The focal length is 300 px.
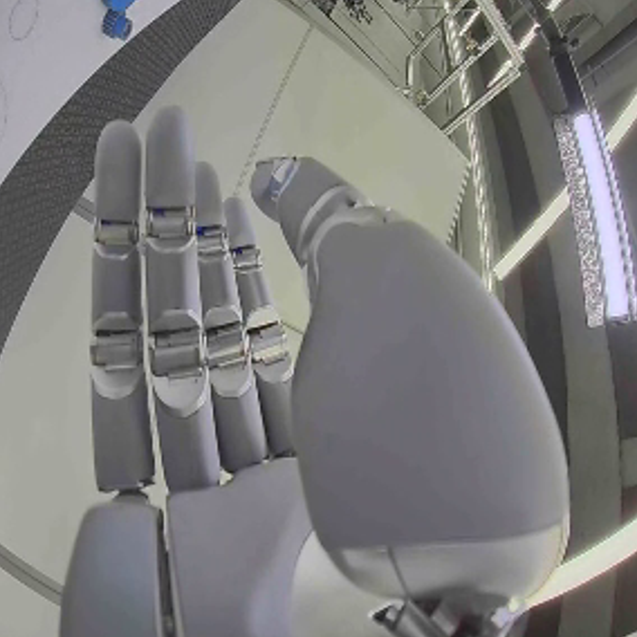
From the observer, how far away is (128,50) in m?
0.22

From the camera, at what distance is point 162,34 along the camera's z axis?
0.879ft

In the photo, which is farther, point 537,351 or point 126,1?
point 537,351

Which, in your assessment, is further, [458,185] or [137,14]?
[458,185]

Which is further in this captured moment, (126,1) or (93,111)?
(93,111)

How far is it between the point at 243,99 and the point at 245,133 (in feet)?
0.35

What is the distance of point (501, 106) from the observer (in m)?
2.55

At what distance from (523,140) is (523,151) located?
0.10m

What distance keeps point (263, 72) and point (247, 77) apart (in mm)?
65

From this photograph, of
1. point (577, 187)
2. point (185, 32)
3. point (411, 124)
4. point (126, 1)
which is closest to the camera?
point (126, 1)

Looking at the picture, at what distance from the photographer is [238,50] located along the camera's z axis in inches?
36.93

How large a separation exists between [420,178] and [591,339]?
5.362 feet

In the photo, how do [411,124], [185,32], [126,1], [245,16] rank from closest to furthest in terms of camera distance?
[126,1] → [185,32] → [245,16] → [411,124]

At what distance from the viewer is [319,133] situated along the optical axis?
1.13 m

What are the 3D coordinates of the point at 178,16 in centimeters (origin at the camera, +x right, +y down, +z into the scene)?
(-17.8, -29.5, 27.4)

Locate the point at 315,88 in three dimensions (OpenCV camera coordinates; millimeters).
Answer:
(-15, -746, 1081)

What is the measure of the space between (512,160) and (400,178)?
2.10 m

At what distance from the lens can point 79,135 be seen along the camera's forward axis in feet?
0.71

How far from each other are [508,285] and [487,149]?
1267 mm

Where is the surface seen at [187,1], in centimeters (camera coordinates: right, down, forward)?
(-16.7, -31.1, 26.8)

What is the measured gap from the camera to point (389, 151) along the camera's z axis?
49.69 inches

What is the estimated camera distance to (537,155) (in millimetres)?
2223

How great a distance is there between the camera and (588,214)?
0.47 meters
